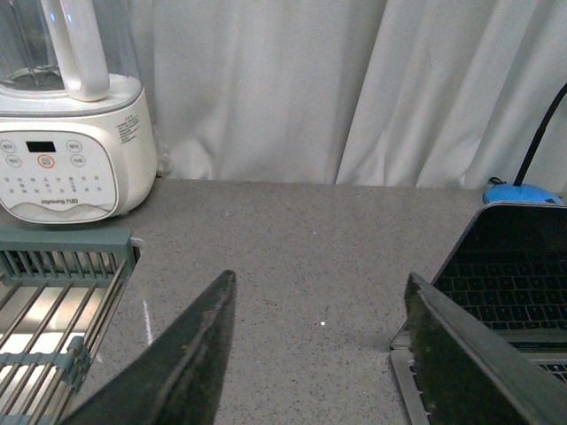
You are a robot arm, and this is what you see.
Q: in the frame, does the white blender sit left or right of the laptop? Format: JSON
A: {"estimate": "left"}
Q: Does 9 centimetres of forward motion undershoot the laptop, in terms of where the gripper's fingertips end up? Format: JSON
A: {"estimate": true}
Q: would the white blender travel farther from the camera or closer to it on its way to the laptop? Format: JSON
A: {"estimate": "closer"}
